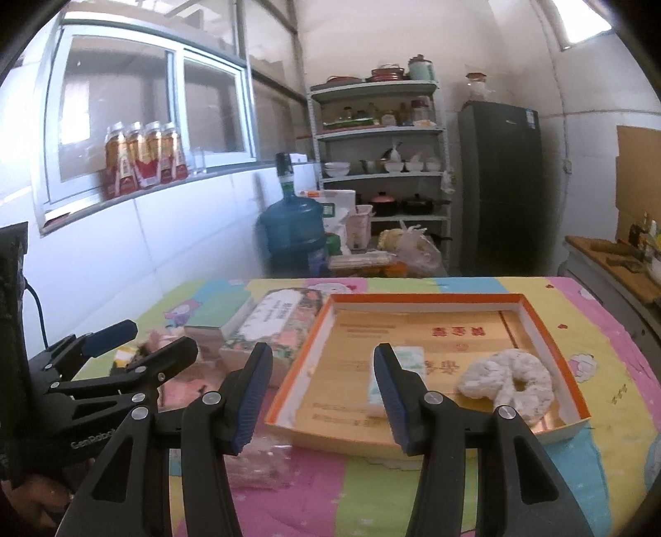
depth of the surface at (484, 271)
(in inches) 66.0 inches
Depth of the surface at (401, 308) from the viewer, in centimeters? 35.7 centimeters
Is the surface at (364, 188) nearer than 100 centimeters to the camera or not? no
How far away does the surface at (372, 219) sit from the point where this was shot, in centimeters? 189.2 centimeters
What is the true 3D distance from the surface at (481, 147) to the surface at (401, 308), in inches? 64.6 inches
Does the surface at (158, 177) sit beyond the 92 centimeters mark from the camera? no
